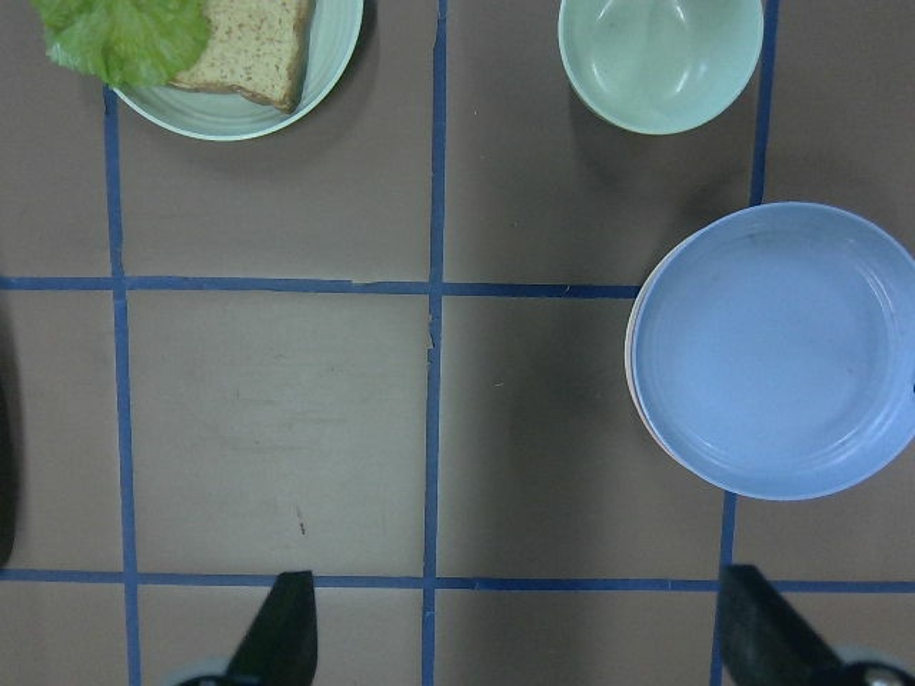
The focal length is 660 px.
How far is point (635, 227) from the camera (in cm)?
50.5
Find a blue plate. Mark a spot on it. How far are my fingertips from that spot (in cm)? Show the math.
Where the fingertips would meet: pixel (512, 582), depth: about 16.0 cm
Blue plate: pixel (769, 336), depth: about 51.2 cm
Ahead = object depth - fingertip depth = 51.2 - 16.0 = 35.2 cm
Right of the fingertips: about 22.5 cm
Down from the fingertips: about -6.3 cm
Total distance = sqrt(ahead^2 + right^2 + down^2) = sqrt(35.2^2 + 22.5^2 + (-6.3)^2) = 42.2 cm
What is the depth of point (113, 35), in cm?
43.5
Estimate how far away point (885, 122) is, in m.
0.498
